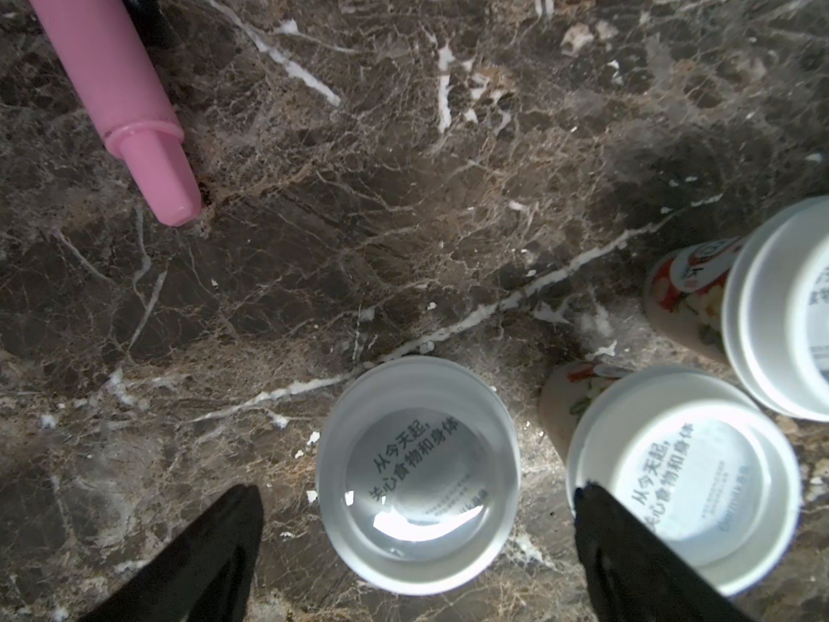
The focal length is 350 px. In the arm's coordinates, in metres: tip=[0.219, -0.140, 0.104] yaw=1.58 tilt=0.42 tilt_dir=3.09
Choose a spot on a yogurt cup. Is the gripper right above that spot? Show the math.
Yogurt cup: pixel (417, 470)
Going straight down, the gripper lands at: (415, 462)
Offset right in the image ≈ 0.000 m
Offset up in the image ≈ -0.003 m
Image right, in the arm's axes = (cos(yaw), sin(yaw)) = (cos(1.58), sin(1.58)) = (-0.009, 1.000)
Image up, in the arm's axes = (-sin(yaw), cos(yaw)) = (-1.000, -0.009)
Move = offset right × image right + offset up × image up = 0.000 × (-0.009, 1.000) + (-0.003) × (-1.000, -0.009) = (0.003, 0.000) m
Target = tip + move = (0.219, -0.140) + (0.003, 0.000) = (0.222, -0.140) m
Length of the move = √(0.003² + 0.000²) = 0.003 m
Lined up (within 0.02 m)? 0.003 < 0.02, so yes
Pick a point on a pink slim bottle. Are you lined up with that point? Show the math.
Pink slim bottle: pixel (92, 33)
Going straight down, the gripper lands at: (415, 462)
Offset right in the image ≈ -0.134 m
Offset up in the image ≈ 0.153 m
Image right, in the arm's axes = (cos(yaw), sin(yaw)) = (cos(1.58), sin(1.58)) = (-0.009, 1.000)
Image up, in the arm's axes = (-sin(yaw), cos(yaw)) = (-1.000, -0.009)
Move = offset right × image right + offset up × image up = -0.134 × (-0.009, 1.000) + 0.153 × (-1.000, -0.009) = (-0.152, -0.135) m
Target = tip + move = (0.219, -0.140) + (-0.152, -0.135) = (0.067, -0.275) m
Length of the move = √((-0.152)² + (-0.135)²) = 0.203 m
Lined up (within 0.02 m)? 0.203 ≥ 0.02, so no
